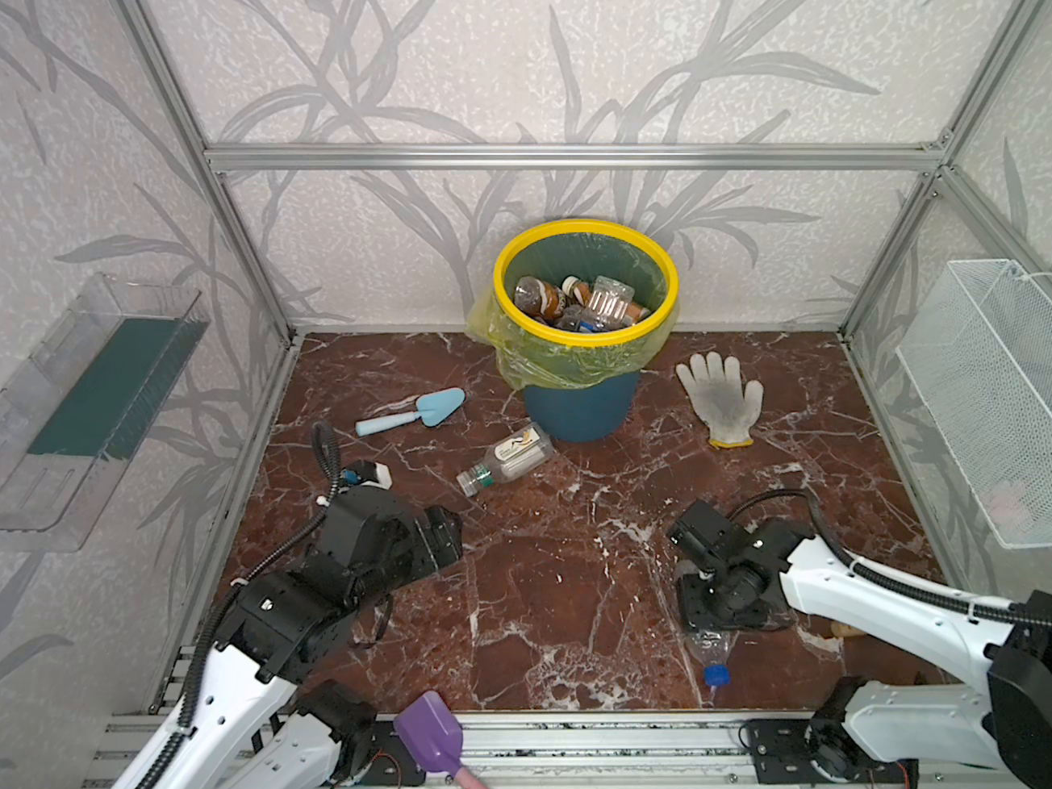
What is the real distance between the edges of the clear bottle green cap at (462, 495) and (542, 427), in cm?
17.1
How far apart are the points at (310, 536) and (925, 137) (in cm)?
108.3
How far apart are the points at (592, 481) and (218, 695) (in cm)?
66.1
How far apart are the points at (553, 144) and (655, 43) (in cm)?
21.1
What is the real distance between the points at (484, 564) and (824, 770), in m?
0.513
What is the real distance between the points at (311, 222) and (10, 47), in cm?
47.2
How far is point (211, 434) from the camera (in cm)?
102.5
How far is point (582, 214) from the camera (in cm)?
108.4
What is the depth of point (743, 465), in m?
1.039
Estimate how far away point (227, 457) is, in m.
1.068
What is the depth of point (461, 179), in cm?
102.6
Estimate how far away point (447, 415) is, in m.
1.096
